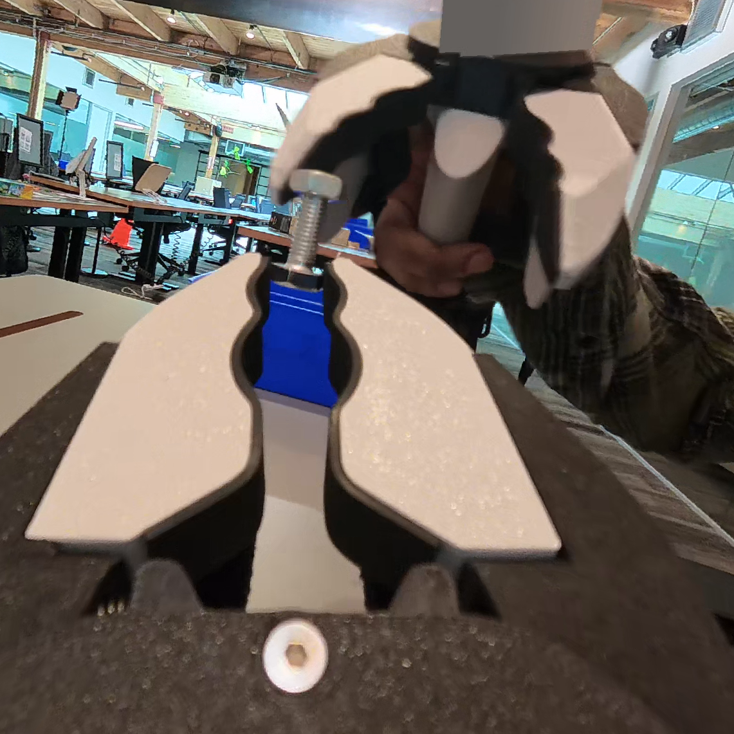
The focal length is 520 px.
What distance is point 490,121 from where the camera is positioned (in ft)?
0.643

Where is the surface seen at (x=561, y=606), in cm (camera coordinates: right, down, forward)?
(2.1, 2.5, 6.5)

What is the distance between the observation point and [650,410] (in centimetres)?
36.0

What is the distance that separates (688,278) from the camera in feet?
12.804

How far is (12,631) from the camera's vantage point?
0.177ft

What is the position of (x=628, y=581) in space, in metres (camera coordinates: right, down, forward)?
(0.029, 0.023, 0.069)

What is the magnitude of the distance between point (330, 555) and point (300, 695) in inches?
11.74

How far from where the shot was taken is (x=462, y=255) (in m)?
0.229

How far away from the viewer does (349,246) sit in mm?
2260

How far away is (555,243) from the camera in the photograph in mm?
127

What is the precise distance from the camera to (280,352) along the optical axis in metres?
0.555

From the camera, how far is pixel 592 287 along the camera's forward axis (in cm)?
29.8

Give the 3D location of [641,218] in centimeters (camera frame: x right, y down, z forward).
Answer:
(200.8, -118.1, 406.3)
